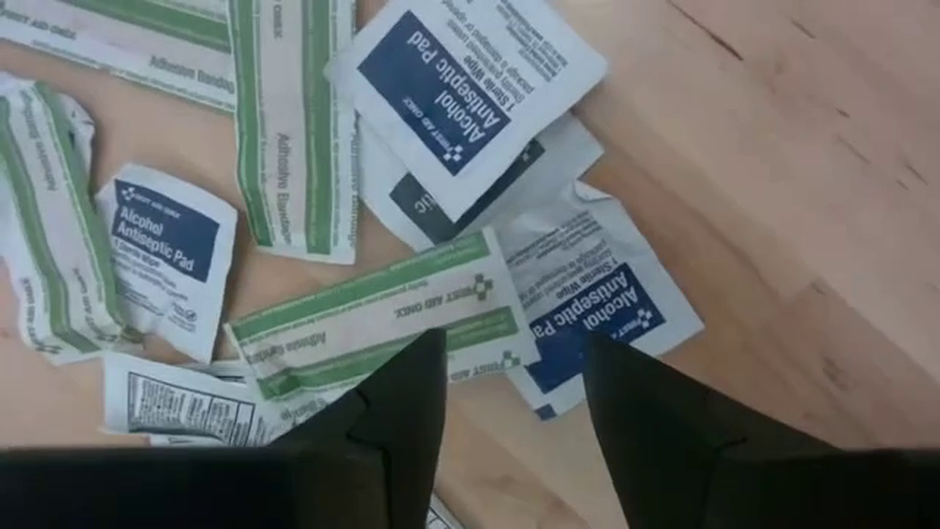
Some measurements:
[request] Would the blue-print antiseptic packet at x=595, y=301 remain out of reach after the fingertips travel 5 cm straight toward it? Write 1 for yes and 0 for no.
[reply] 0
[request] Does the blue-print antiseptic packet at x=595, y=301 appear to the left or to the right of the pale-green strip at x=382, y=316 in the frame?
[reply] Right
